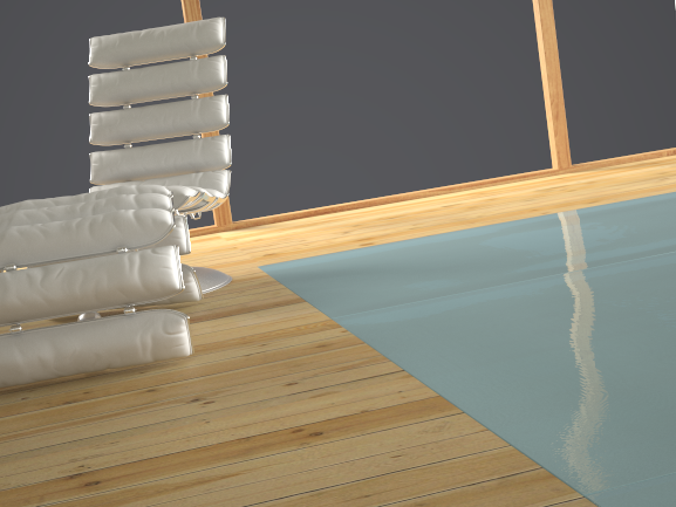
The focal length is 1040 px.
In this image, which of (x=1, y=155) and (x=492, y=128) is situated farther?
(x=492, y=128)

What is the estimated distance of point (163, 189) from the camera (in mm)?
3005

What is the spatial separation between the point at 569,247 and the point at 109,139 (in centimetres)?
178

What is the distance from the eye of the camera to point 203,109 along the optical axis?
3878 millimetres

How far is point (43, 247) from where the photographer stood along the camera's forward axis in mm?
2635

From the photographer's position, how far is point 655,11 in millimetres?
5697

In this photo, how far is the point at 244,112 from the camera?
16.9ft

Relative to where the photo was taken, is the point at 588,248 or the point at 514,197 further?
the point at 514,197

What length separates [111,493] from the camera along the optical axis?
1815mm

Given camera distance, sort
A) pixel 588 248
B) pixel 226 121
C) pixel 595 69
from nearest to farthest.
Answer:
pixel 588 248, pixel 226 121, pixel 595 69

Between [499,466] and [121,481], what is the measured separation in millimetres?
668

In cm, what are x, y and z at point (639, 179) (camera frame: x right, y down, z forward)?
(143, -35, 497)

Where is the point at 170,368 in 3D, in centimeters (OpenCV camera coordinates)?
(-42, 29, 262)

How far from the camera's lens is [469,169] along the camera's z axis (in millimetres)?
5516

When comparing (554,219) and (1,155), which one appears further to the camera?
(1,155)

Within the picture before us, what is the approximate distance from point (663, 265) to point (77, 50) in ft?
10.1

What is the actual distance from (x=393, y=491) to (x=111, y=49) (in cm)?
279

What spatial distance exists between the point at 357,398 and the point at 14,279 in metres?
0.94

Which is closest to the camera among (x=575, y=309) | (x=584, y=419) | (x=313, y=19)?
(x=584, y=419)

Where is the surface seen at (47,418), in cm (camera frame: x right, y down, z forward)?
(-65, 37, 232)

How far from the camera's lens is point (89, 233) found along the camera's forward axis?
2.65 m

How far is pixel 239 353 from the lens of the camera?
2677mm

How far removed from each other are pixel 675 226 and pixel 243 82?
2371mm
